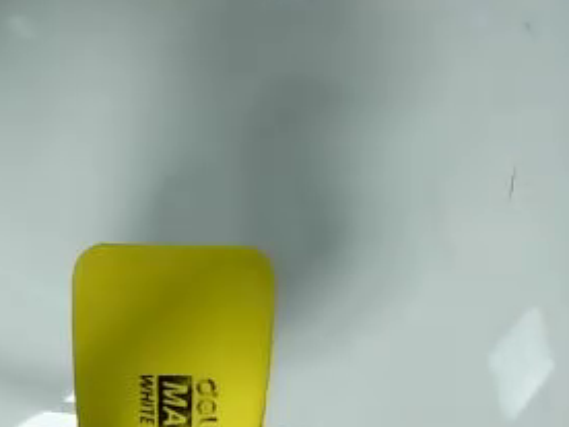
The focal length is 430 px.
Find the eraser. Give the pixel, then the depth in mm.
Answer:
(174, 388), 88 mm

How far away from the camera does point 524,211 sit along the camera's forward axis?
23.9 centimetres

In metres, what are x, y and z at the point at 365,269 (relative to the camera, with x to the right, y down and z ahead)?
(0.039, 0.025, 0.203)

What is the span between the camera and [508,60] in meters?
0.251

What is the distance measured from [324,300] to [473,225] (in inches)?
3.82

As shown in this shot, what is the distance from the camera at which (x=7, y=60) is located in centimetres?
16.7

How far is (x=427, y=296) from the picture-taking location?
212 mm

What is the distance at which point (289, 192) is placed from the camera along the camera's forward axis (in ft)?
0.645

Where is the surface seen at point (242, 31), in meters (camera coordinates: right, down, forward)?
(-0.017, -0.089, 0.200)

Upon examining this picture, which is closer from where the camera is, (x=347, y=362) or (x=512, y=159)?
(x=347, y=362)

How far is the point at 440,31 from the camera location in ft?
0.773

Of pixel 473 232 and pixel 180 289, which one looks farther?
pixel 473 232

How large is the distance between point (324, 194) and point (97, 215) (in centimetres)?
10.2

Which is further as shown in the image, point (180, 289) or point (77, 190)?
point (77, 190)

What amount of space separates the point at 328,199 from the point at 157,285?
0.404 ft

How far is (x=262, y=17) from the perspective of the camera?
204mm

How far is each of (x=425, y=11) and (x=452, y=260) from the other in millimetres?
144

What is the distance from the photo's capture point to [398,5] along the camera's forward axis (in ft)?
0.754
